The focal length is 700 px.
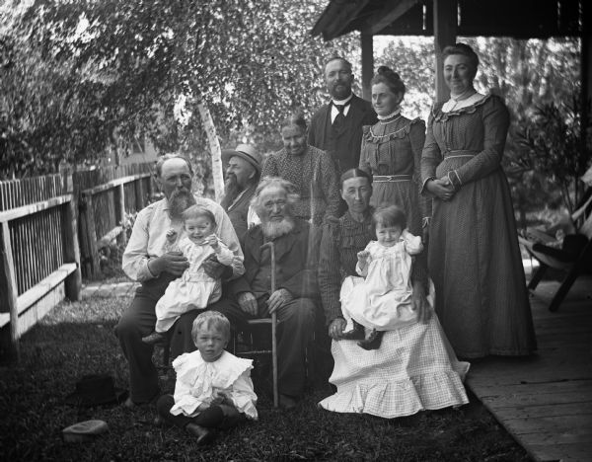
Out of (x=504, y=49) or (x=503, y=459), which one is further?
(x=504, y=49)

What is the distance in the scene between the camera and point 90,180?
9.36m

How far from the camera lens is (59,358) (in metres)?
5.71

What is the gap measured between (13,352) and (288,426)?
111 inches

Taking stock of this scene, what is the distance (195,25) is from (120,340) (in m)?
6.23

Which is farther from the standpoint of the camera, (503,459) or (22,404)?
(22,404)

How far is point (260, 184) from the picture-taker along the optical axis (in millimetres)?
4848

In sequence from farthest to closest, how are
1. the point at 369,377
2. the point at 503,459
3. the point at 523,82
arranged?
the point at 523,82 → the point at 369,377 → the point at 503,459

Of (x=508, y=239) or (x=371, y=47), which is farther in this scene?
(x=371, y=47)

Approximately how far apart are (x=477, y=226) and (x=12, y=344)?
12.6 feet

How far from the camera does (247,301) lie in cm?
455

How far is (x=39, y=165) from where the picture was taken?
8.29 meters

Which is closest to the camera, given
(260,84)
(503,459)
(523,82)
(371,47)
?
(503,459)

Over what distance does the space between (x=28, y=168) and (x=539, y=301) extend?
567 centimetres

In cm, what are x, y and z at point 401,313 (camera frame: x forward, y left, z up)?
(422, -63, -50)

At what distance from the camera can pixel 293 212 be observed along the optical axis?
4.97 meters

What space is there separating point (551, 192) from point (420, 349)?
31.4 ft

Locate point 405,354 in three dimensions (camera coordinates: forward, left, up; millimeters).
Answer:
(4219, -656, -745)

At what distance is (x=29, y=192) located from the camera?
6848 millimetres

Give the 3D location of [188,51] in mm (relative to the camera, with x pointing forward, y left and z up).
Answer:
(9914, 1513, 2531)

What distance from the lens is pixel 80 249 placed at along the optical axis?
892 cm

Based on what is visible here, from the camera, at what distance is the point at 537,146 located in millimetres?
8570

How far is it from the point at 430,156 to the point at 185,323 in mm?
1982
